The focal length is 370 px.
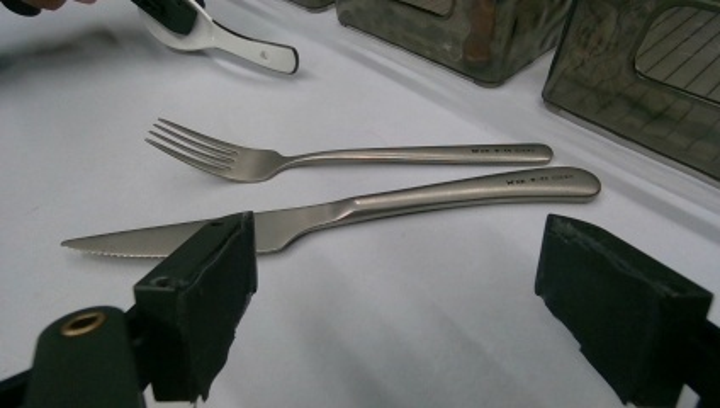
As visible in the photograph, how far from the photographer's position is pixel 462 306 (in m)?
0.129

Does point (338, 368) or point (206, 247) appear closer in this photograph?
point (206, 247)

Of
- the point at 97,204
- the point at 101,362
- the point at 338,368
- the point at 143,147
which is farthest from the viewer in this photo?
the point at 143,147

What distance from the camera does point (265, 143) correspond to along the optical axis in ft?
0.656

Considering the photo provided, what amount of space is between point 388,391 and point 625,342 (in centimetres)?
7.0

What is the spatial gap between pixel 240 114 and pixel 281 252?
0.108m

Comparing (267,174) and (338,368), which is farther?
(267,174)

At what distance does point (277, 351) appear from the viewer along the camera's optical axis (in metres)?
0.126

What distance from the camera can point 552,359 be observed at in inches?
4.52

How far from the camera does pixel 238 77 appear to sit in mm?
251

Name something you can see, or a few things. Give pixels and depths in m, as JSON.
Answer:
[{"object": "fork", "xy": [340, 157], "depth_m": 0.180}, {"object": "knife", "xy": [382, 204], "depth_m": 0.157}]

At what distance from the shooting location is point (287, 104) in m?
0.222

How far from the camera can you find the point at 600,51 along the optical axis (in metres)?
0.162

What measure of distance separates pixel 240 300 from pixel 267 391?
5.1 cm

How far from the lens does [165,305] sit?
0.060 meters

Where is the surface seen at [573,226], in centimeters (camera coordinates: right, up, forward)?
(4.9, -0.5, 8.5)

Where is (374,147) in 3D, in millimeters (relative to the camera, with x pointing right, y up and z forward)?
(8, 29, 189)

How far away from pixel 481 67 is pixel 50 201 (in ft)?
0.790
